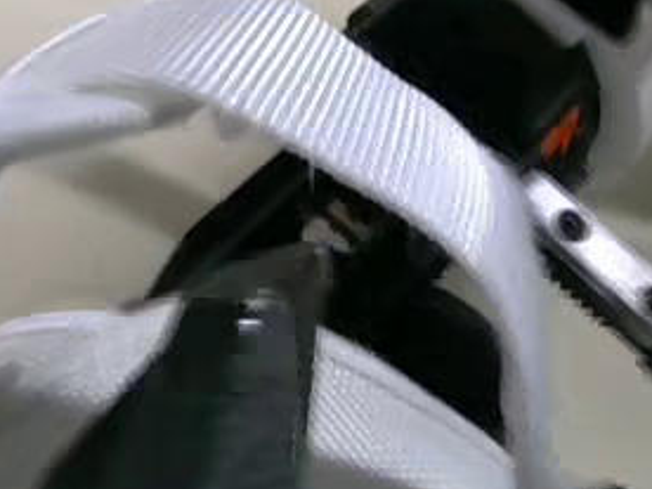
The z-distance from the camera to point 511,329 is 0.100 m.
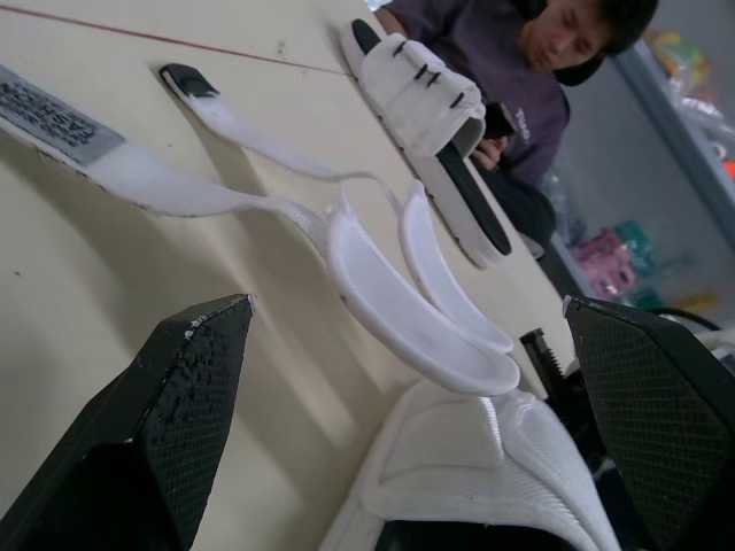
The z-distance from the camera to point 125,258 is 0.128 m.
